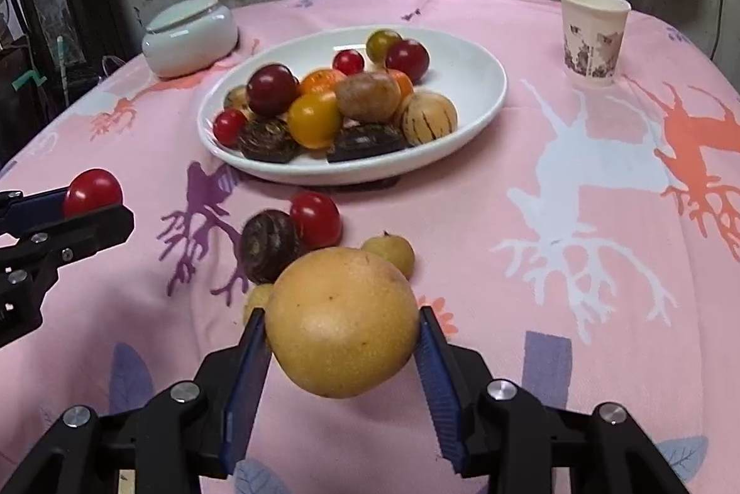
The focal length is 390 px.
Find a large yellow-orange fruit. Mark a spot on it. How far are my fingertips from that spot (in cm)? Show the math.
Where the fingertips would meet: at (348, 326), depth ≈ 12.9 cm
Large yellow-orange fruit: at (344, 322), depth ≈ 9.6 cm
Forward = object depth - fingertip depth = 9.6 - 12.9 = -3.3 cm
Right of the fingertips ≈ -0.1 cm
Down from the fingertips ≈ -1.0 cm
Straight-line distance = √(forward² + right² + down²) = √((-3.3)² + (-0.1)² + (-1.0)²) = 3.4 cm
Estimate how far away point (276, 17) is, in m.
0.53
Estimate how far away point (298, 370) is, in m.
0.10
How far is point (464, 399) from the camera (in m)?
0.07
